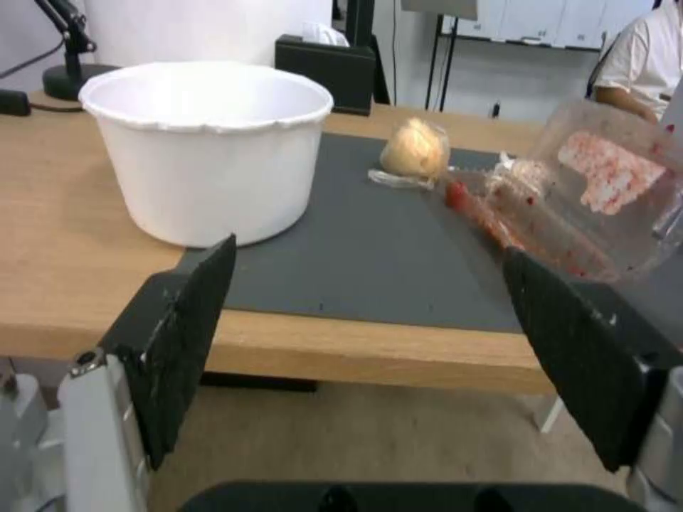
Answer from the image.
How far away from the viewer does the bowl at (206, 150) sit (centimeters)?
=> 26.4 centimeters
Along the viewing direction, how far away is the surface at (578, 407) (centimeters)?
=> 9.0 centimeters
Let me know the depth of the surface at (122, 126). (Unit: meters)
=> 0.263 meters
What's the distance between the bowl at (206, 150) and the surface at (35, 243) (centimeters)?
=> 18.0 centimeters
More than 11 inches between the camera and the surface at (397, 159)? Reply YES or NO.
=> YES
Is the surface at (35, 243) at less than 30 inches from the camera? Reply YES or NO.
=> YES
